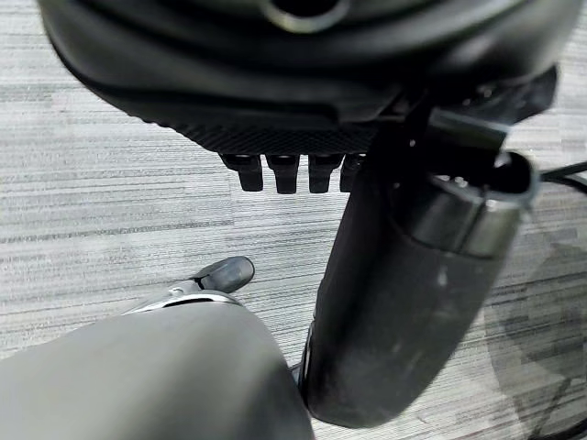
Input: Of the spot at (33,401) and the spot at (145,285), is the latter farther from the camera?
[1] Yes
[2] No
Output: [1] Yes
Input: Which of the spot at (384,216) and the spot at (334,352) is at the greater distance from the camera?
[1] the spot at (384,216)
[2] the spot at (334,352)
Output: [2] the spot at (334,352)
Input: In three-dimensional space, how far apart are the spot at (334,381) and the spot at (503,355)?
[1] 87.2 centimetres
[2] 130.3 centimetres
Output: [1] 87.2 centimetres
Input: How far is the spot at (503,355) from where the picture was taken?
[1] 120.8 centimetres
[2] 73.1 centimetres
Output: [2] 73.1 centimetres
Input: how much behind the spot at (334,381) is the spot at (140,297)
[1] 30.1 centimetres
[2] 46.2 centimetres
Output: [2] 46.2 centimetres
